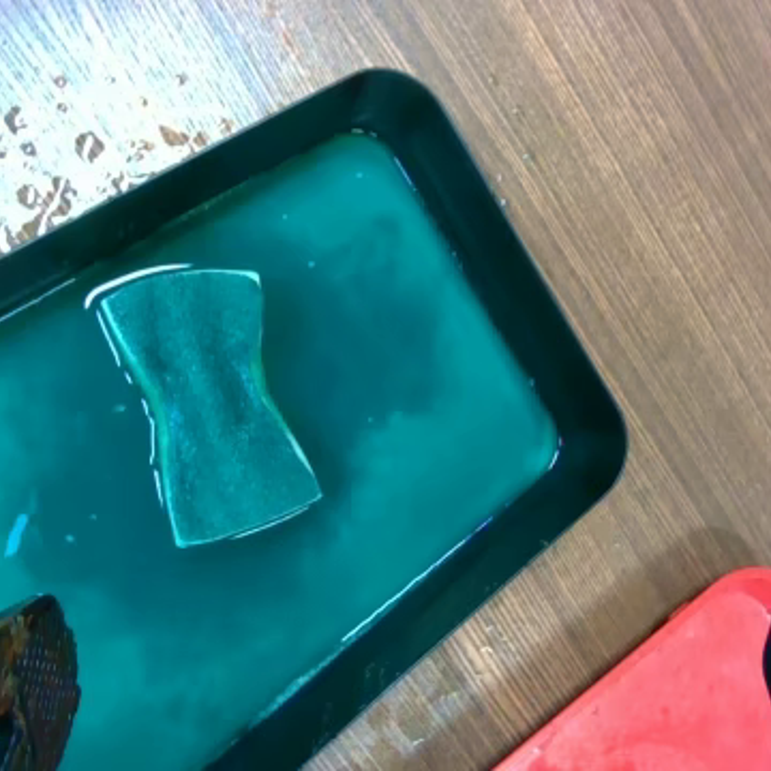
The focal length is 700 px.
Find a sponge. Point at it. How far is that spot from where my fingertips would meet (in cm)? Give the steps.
Where the fingertips would meet: pixel (415, 633), depth ≈ 9.5 cm
Sponge: pixel (178, 318), depth ≈ 23.2 cm
Forward = object depth − fingertip depth = 23.2 − 9.5 = 13.7 cm
Right of the fingertips ≈ -8.0 cm
Down from the fingertips ≈ -5.7 cm
Distance = √(forward² + right² + down²) = √(13.7² + (-8.0)² + (-5.7)²) = 16.9 cm
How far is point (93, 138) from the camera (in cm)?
25.4
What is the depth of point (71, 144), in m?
0.251
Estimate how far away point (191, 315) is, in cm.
23.3
